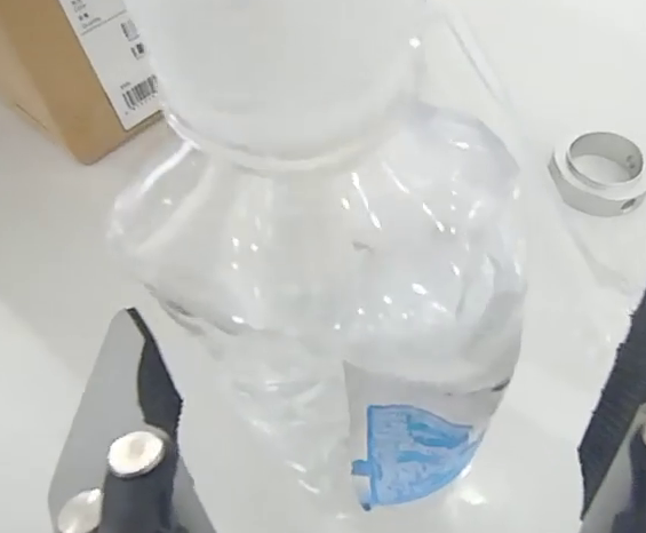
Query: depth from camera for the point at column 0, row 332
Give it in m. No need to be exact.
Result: about 0.25 metres
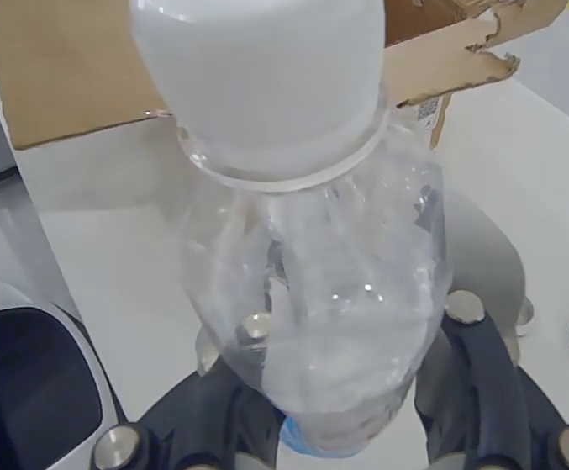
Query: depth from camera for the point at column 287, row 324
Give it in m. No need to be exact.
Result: about 0.08 metres
